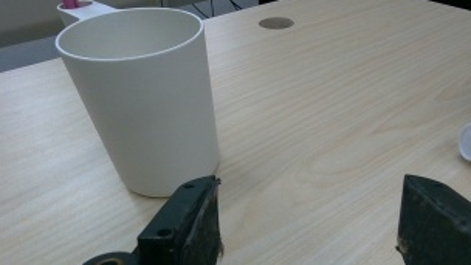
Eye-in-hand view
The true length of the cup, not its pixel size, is 5 inches.
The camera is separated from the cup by 7 inches.
